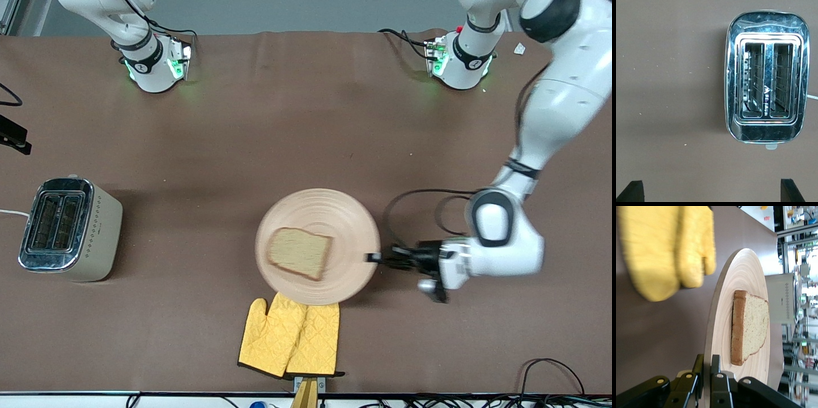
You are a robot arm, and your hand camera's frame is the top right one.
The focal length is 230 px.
What's the distance between the gripper's fingertips and the toaster at pixel 767,93? 0.29 m
